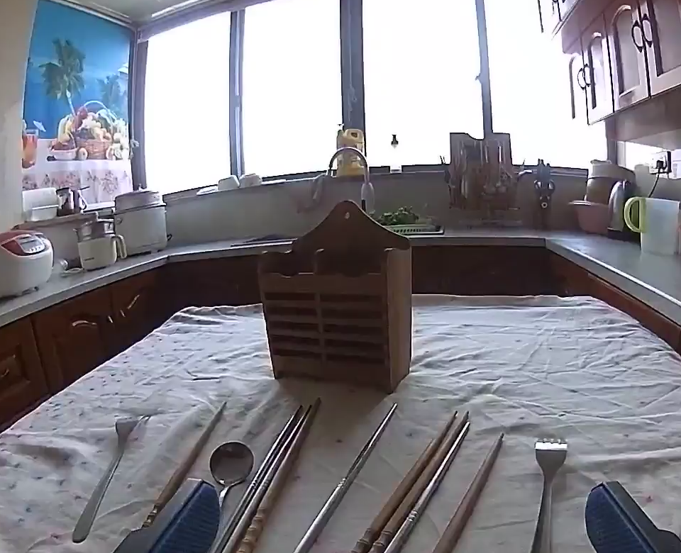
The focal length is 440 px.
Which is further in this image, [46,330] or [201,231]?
[201,231]

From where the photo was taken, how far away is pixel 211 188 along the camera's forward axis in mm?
2303

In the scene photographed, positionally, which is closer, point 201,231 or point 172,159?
point 201,231

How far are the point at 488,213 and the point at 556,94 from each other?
0.839 meters

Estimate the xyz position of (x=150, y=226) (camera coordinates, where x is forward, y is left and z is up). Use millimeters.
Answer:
(1960, 915, 268)

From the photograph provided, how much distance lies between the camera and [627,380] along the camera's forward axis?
14.82 inches

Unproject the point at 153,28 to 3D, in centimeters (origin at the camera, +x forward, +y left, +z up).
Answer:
(229.0, 122.6, 162.3)

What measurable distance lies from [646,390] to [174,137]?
2639 mm

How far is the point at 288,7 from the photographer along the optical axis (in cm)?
217.3

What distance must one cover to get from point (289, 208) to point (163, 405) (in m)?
1.765

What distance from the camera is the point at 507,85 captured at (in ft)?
6.467

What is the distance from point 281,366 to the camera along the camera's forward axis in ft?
1.552

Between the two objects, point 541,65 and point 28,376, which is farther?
point 541,65

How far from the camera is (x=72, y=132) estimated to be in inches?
74.66

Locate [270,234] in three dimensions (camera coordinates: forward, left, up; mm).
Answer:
(2147, 346, 213)

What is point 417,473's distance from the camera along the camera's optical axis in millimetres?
275

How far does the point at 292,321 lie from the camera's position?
1.490ft

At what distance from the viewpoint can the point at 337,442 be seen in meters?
0.332

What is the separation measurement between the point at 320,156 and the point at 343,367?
1.972 meters

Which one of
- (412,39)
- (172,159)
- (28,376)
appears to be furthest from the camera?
(172,159)

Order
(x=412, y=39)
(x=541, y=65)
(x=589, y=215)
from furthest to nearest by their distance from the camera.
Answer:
(x=412, y=39), (x=541, y=65), (x=589, y=215)

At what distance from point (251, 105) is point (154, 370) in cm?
211.1

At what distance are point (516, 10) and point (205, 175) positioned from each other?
1925 millimetres
